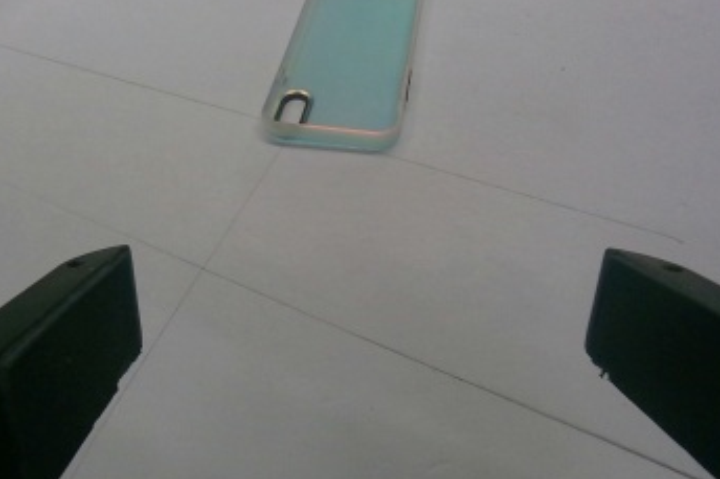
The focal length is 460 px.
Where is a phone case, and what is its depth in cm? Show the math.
Location: (348, 65)
Edges: (285, 56), (411, 75)
Size in pixels = sqrt((411 - 285)^2 + (75 - 56)^2) = 127 px
Actual size ≈ 8.0 cm
Depth = focal length * actual size / size in pixels = 460 * 8.0 / 127 = 29.0 cm
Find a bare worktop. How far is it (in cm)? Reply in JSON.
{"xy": [379, 333], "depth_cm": 19.1}
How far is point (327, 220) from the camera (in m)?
0.221
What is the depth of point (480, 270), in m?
0.199
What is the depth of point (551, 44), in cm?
26.3
